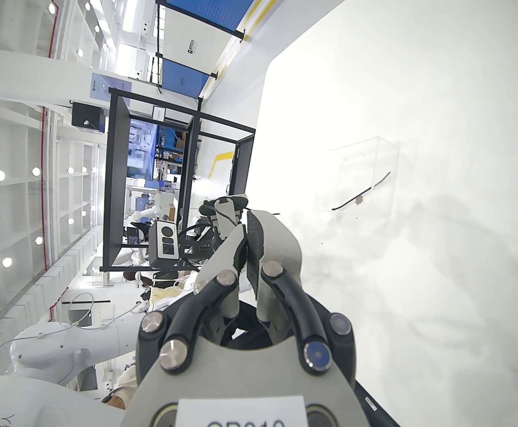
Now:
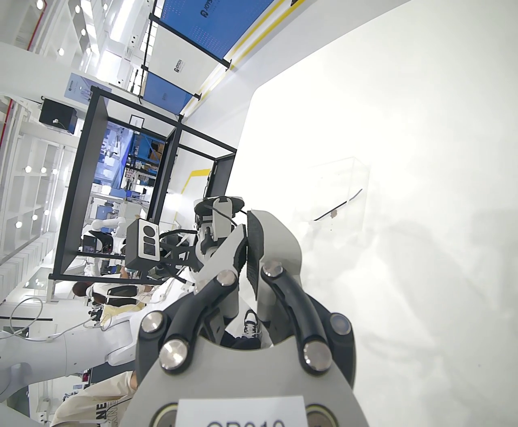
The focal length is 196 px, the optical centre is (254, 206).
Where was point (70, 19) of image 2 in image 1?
[83, 18]
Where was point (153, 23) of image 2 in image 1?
[161, 6]
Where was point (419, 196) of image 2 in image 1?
[458, 176]
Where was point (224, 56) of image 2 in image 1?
[237, 27]
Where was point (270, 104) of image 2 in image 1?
[285, 78]
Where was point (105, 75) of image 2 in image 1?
[124, 69]
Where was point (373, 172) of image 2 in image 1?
[403, 150]
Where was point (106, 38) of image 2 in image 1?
[119, 30]
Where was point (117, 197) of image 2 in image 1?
[151, 188]
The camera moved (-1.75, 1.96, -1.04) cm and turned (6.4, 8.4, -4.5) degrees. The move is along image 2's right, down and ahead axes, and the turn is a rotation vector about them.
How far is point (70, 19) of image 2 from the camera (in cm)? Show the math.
Same point in image 1: (83, 18)
Lens distortion: too large to triangulate
Depth by eye ~ 297.1 cm
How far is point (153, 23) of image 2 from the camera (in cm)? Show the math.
Same point in image 1: (161, 6)
Lens distortion: too large to triangulate
Depth by eye ~ 268.9 cm
